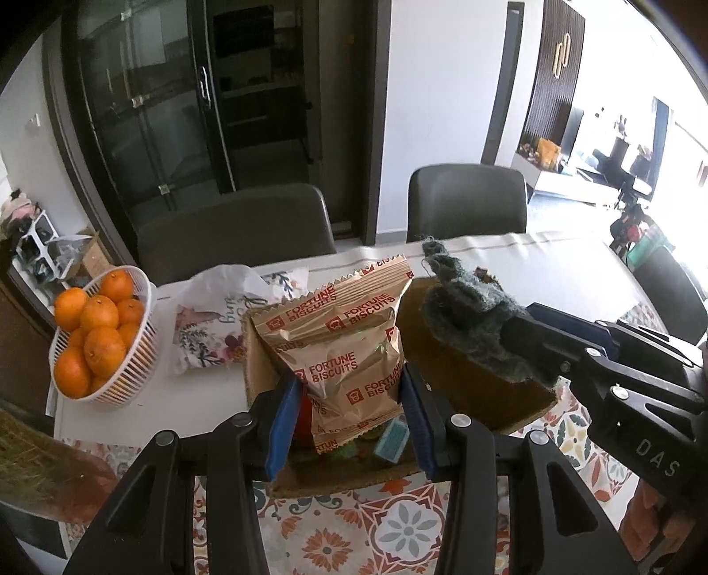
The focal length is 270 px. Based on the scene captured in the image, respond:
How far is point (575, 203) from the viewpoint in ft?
7.06

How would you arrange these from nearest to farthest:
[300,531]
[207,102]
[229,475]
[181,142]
1. [229,475]
2. [300,531]
3. [207,102]
4. [181,142]

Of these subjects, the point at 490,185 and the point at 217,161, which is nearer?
the point at 490,185

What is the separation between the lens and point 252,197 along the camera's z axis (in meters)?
0.41

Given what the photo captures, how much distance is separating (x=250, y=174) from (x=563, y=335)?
6.265ft

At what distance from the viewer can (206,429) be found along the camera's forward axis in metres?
0.28

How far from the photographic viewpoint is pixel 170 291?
42.0 cm

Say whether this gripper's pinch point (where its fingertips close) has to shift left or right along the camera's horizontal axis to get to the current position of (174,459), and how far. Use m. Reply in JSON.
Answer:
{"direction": "left", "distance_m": 0.050}

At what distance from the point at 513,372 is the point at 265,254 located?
426 millimetres

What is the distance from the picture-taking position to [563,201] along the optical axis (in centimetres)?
213.9

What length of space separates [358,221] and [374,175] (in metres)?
0.42

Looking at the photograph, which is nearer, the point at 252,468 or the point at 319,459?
the point at 252,468

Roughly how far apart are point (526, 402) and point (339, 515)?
0.23 m

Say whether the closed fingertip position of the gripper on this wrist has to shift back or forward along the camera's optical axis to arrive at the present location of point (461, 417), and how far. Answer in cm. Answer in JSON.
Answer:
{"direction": "back", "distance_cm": 5.4}

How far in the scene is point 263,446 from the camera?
0.07 metres

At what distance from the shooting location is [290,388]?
9.8 cm

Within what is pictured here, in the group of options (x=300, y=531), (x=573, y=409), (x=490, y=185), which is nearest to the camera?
(x=300, y=531)

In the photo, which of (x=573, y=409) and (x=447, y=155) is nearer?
(x=573, y=409)

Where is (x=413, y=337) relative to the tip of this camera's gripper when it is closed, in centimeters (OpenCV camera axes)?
(7.4, 0.8, 17.9)

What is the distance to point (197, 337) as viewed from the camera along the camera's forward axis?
0.31m

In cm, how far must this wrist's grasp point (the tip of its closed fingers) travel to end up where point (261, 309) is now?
11.2

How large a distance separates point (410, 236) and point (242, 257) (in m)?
0.33

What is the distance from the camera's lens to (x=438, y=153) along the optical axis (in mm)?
1193

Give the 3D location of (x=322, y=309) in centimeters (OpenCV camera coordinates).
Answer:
(-1.1, 0.3, 10.3)

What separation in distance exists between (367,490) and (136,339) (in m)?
0.34

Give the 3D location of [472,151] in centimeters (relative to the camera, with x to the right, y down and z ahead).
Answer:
(65.7, -80.5, 120.7)

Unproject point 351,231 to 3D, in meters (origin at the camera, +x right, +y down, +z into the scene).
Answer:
(0.002, -0.440, 1.683)
